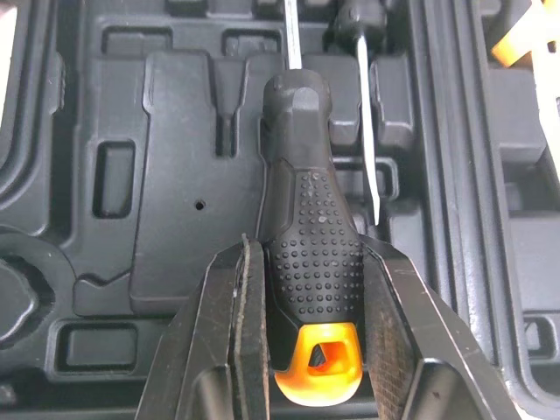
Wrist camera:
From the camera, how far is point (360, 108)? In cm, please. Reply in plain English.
The camera's distance to point (360, 108) comes out to 12.7 cm.
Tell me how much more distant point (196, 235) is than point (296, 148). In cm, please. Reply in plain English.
The camera's distance to point (196, 235) is greater than its distance to point (296, 148) by 2.9 cm.
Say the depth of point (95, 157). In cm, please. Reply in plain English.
Looking through the camera, point (95, 157) is about 12.9 cm away.
